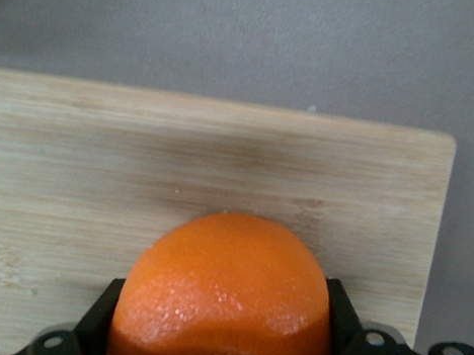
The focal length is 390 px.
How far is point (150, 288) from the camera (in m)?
0.120
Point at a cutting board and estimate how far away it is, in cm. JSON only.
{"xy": [56, 176], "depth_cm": 15.9}
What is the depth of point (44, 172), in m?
0.159
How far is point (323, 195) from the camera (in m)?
0.163
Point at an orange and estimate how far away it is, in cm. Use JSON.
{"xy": [224, 301], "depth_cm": 11.5}
